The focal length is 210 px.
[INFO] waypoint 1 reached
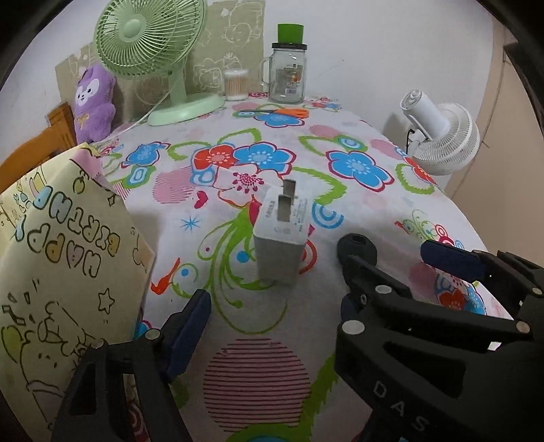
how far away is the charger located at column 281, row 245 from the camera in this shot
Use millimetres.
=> 99
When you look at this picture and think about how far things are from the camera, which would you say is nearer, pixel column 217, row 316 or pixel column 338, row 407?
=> pixel column 338, row 407
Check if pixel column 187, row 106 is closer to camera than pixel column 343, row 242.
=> No
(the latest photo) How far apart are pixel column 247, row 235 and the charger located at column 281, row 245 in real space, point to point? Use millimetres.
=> 59
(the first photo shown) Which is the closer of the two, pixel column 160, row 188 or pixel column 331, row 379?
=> pixel column 331, row 379
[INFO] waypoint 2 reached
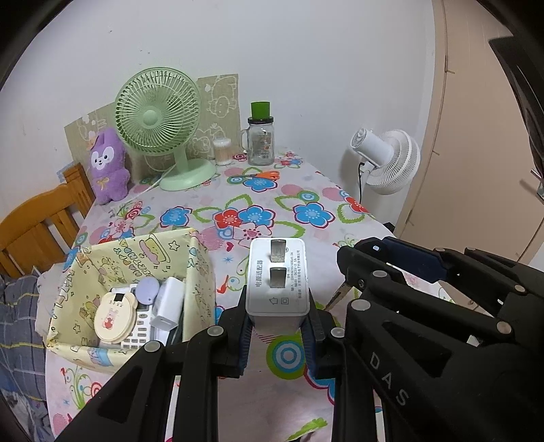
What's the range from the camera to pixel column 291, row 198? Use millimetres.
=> 455
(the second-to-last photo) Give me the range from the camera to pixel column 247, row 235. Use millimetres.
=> 154
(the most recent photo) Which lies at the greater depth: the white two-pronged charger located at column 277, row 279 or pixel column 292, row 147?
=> pixel column 292, row 147
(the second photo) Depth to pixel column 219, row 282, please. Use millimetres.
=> 295
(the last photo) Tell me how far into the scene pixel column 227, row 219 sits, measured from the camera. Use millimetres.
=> 407
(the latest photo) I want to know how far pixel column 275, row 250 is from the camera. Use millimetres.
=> 95
